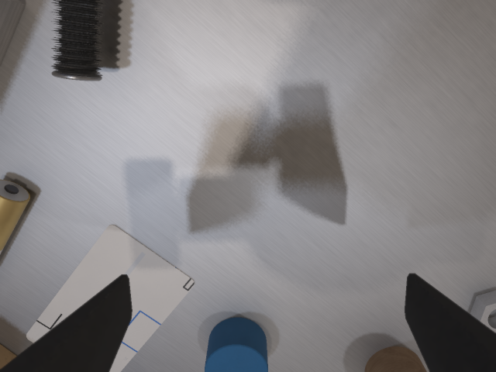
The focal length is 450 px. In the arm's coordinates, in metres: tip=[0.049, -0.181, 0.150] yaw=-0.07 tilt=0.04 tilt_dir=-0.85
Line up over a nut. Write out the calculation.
Nut: at (484, 309)
Spot straight below the gripper: (262, 231)
Error right in the image: about 0.113 m
Error up in the image: about -0.040 m
Image right, in the arm's axes = (cos(yaw), sin(yaw)) = (cos(-0.07), sin(-0.07)) = (0.998, -0.070)
Image up, in the arm's axes = (-sin(yaw), cos(yaw)) = (0.070, 0.998)
Move = error right * image right + error up * image up = 0.113 * (0.998, -0.070) + (-0.040) * (0.070, 0.998) = (0.110, -0.048) m
Goal = tip + move = (0.049, -0.181) + (0.110, -0.048) = (0.159, -0.229) m
Distance to move = sqrt(0.110^2 + (-0.048)^2) = 0.120 m
Lined up before the move (within 0.02 m)? 0.120 >= 0.02, so no
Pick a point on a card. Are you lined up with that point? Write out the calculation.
Card: at (147, 289)
Spot straight below the gripper: (262, 231)
Error right in the image: about -0.061 m
Error up in the image: about -0.030 m
Image right, in the arm's axes = (cos(yaw), sin(yaw)) = (cos(-0.07), sin(-0.07)) = (0.998, -0.070)
Image up, in the arm's axes = (-sin(yaw), cos(yaw)) = (0.070, 0.998)
Move = error right * image right + error up * image up = -0.061 * (0.998, -0.070) + (-0.030) * (0.070, 0.998) = (-0.063, -0.026) m
Goal = tip + move = (0.049, -0.181) + (-0.063, -0.026) = (-0.014, -0.207) m
Distance to move = sqrt((-0.063)^2 + (-0.026)^2) = 0.068 m
Lined up (within 0.02 m)? 0.068 >= 0.02, so no
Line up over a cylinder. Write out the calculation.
Cylinder: at (236, 347)
Spot straight below the gripper: (262, 231)
Error right in the image: about -0.014 m
Error up in the image: about -0.050 m
Image right, in the arm's axes = (cos(yaw), sin(yaw)) = (cos(-0.07), sin(-0.07)) = (0.998, -0.070)
Image up, in the arm's axes = (-sin(yaw), cos(yaw)) = (0.070, 0.998)
Move = error right * image right + error up * image up = -0.014 * (0.998, -0.070) + (-0.050) * (0.070, 0.998) = (-0.017, -0.049) m
Goal = tip + move = (0.049, -0.181) + (-0.017, -0.049) = (0.032, -0.230) m
Distance to move = sqrt((-0.017)^2 + (-0.049)^2) = 0.052 m
Lined up before the move (within 0.02 m)? 0.052 >= 0.02, so no
